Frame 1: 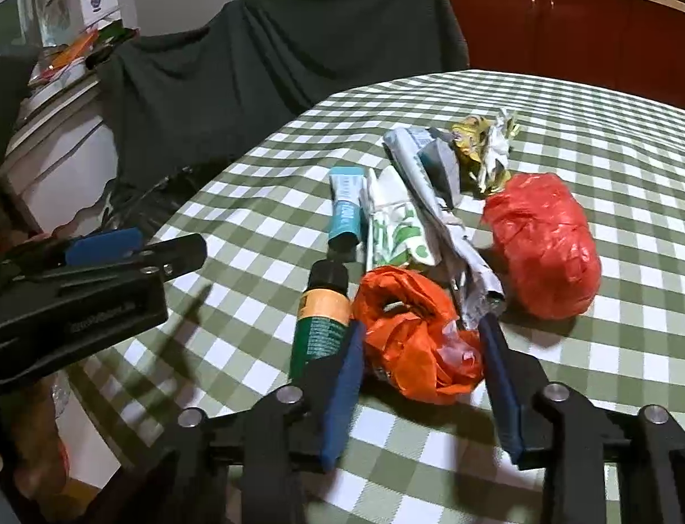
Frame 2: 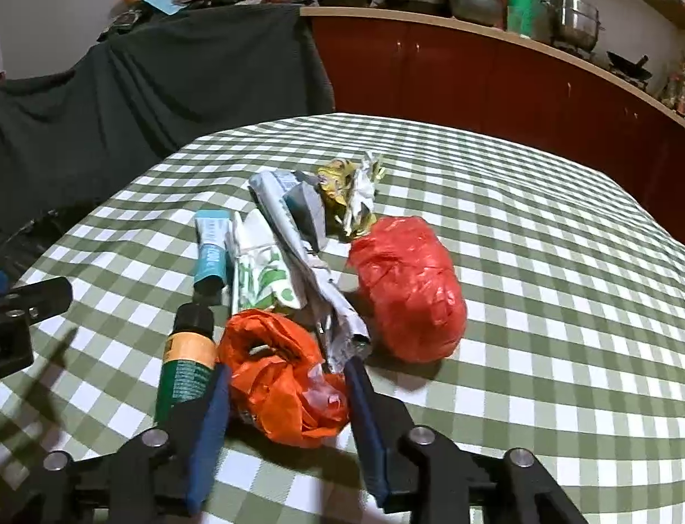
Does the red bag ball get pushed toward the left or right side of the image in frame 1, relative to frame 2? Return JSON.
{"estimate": "right"}
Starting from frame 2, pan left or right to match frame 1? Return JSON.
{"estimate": "left"}
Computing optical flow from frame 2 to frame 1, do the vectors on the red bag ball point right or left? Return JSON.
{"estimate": "right"}
